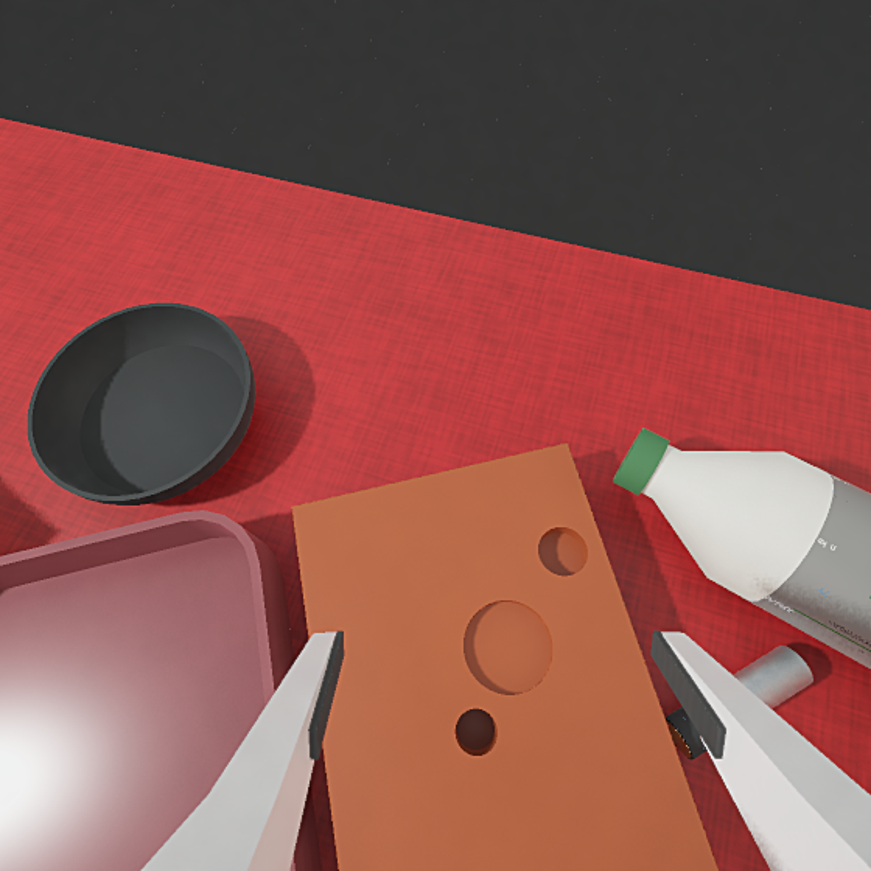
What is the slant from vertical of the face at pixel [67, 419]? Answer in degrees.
33
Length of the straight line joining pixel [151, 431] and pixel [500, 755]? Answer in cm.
24.8
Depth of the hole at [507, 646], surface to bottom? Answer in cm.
0.5
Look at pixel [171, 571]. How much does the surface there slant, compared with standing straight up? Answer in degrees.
90
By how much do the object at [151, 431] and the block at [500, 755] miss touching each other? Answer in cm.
4.9
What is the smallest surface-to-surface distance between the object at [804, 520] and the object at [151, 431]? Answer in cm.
19.0
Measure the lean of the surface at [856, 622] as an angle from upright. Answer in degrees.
32
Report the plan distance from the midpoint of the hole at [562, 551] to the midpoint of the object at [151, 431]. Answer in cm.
23.4
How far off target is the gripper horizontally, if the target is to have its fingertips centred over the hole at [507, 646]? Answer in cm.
1.5
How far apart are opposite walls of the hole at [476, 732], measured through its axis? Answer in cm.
1.7
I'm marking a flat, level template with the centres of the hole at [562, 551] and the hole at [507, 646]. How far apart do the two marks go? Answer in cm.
4.9
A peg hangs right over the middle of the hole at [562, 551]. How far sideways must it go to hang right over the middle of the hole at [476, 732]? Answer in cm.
8.5
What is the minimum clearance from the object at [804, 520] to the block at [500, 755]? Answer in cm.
1.4
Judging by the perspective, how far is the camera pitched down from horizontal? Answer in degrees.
66
